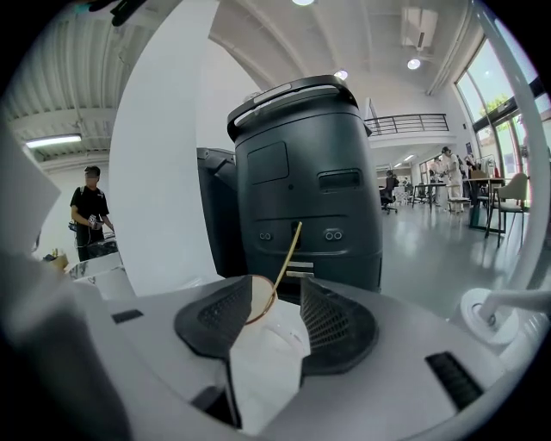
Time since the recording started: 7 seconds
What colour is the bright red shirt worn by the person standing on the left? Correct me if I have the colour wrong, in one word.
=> Black
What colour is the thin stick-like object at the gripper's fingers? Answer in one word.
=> Yellow
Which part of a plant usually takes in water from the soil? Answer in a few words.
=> The roots
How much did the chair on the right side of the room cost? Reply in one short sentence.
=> I can't tell its price from the photo.
Depth comparison between the spot at pixel (x=248, y=191) and the spot seen at (x=302, y=172): which is farther? Return JSON.
=> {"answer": "spot at pixel (x=248, y=191)"}
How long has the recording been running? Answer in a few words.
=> 7 seconds
Out of the spot at pixel (x=223, y=219) and the spot at pixel (x=264, y=234), which is closer in? Return JSON.
=> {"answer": "spot at pixel (x=264, y=234)"}
